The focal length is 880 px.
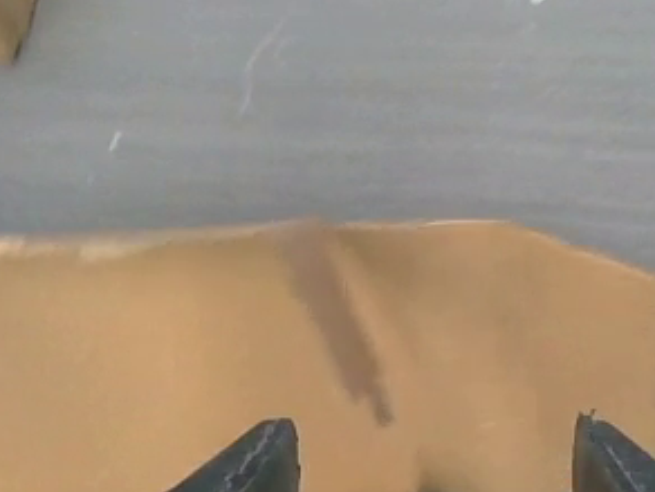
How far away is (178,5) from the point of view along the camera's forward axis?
564mm

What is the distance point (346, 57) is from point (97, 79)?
155mm

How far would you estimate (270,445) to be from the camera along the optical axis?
0.424 feet

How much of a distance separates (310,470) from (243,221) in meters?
0.151

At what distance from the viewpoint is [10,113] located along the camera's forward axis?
0.571m

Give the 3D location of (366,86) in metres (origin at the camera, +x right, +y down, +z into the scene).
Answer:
(0.023, -0.089, 0.509)

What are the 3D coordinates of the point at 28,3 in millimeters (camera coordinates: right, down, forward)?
(-182, -148, 585)

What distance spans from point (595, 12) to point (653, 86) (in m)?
0.056

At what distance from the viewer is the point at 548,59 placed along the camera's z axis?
48.3cm

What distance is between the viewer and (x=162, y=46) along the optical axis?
0.557m

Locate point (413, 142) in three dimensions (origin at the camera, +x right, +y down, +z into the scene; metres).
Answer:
(0.048, -0.056, 0.489)

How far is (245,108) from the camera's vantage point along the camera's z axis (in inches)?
20.70

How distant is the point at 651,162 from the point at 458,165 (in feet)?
0.334

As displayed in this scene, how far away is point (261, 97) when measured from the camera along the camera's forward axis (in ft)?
1.725

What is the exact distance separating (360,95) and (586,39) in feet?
0.424

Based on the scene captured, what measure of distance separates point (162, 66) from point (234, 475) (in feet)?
1.527

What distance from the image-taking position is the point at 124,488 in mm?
446

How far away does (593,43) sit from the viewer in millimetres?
479
